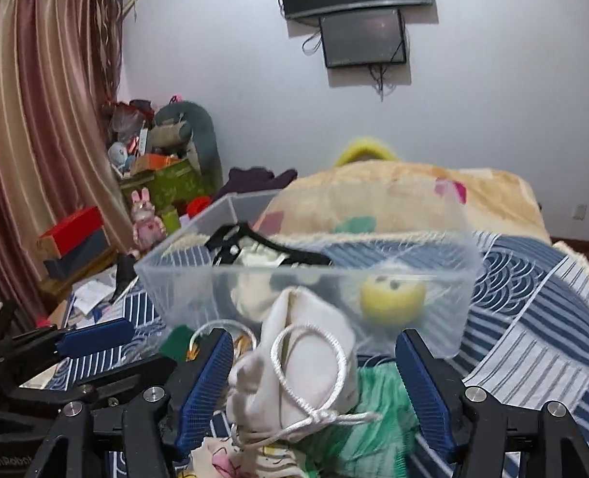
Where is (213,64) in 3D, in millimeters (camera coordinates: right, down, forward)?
(-491, -1038, 1514)

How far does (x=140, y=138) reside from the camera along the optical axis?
161.6cm

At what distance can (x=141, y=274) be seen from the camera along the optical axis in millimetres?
225

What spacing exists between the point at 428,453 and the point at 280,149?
5.442 ft

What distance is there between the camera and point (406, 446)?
105 mm

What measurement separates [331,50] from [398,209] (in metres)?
1.269

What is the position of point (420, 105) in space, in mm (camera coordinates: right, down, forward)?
(594, -660, 1256)

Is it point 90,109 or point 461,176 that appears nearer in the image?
point 461,176

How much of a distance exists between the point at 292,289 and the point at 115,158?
196.9cm

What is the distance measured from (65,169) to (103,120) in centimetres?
46.9

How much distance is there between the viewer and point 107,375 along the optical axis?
99mm

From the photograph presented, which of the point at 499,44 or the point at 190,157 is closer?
the point at 499,44

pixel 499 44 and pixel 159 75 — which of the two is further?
pixel 159 75

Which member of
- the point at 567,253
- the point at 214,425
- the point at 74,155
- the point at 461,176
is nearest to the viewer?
the point at 214,425

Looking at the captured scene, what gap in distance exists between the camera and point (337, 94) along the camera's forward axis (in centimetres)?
138.3

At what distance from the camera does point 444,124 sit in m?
1.254

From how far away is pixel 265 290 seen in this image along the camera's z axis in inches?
7.33

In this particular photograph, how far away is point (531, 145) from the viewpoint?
3.579 ft

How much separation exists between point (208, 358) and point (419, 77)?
1500mm

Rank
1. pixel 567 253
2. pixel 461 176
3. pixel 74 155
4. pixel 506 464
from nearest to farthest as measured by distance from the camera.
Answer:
pixel 506 464 → pixel 567 253 → pixel 461 176 → pixel 74 155

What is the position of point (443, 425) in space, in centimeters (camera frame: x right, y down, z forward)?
(3.7, 4.7, 5.8)

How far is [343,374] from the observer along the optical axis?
10.6cm

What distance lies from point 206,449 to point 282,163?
165.8 cm
